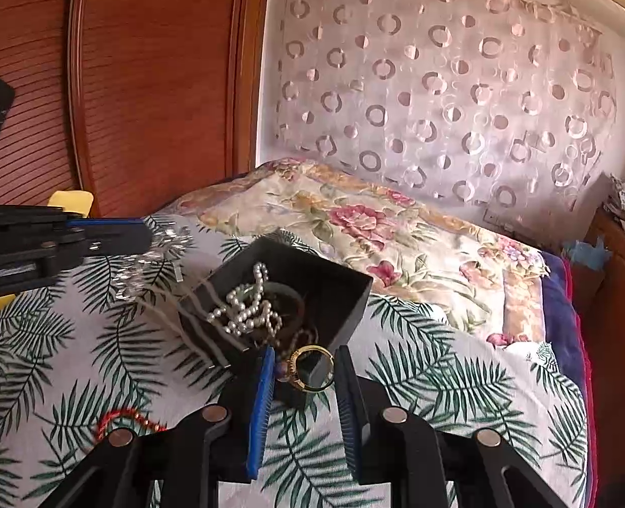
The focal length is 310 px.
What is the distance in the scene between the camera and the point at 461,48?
1412mm

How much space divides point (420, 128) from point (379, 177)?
0.458 m

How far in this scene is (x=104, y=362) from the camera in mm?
236

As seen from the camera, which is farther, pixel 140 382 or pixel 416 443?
pixel 140 382

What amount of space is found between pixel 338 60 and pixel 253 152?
3.192 feet

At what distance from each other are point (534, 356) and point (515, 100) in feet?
5.126

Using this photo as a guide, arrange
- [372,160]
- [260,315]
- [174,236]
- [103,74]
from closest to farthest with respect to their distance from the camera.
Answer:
[260,315] → [174,236] → [103,74] → [372,160]

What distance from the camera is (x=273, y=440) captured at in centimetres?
20.4

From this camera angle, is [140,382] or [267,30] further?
[267,30]

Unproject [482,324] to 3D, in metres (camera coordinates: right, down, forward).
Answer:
(0.467, 0.183, 0.744)

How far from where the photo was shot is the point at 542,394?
0.243 metres

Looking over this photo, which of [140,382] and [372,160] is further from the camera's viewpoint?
[372,160]

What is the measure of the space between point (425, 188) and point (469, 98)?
69.3 cm

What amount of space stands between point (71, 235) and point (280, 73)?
90.61 inches

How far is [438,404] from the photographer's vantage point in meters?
0.240

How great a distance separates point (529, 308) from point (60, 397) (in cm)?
112.7

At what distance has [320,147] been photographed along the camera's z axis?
217.2 cm

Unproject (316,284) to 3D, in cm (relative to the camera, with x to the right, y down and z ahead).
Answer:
(0.4, 3.0, 31.3)

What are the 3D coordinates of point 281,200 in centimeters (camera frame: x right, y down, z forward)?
(-11.8, -20.5, 117.4)

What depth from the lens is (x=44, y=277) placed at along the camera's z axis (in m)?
0.096

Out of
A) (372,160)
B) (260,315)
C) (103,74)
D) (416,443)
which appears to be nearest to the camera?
(416,443)

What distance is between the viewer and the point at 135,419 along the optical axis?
0.197 metres

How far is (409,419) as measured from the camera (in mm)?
73
